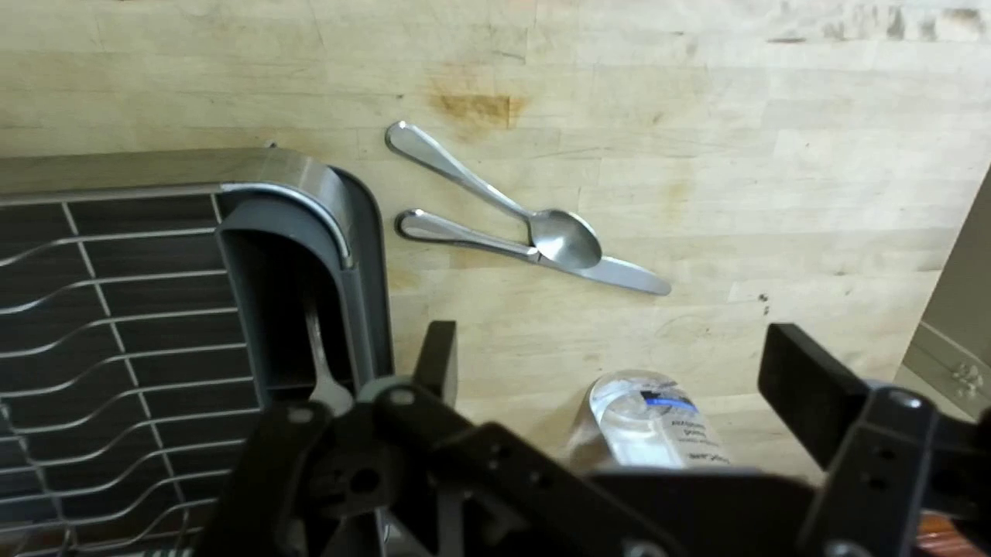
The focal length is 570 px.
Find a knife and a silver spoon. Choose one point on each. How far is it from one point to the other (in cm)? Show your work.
Knife: pixel (421, 227), depth ≈ 44.2 cm
Silver spoon: pixel (562, 234), depth ≈ 46.8 cm
Offset across the image ≈ 11.3 cm
Depth offset = 46.8 - 44.2 = 2.6 cm
Total distance = √(offset across the image² + depth offset²) = √(11.3² + 2.6²) = 11.6 cm
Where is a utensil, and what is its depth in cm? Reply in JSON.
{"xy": [325, 385], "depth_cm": 32.5}
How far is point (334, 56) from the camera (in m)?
0.377
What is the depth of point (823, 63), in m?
0.436
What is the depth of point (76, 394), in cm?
41.6
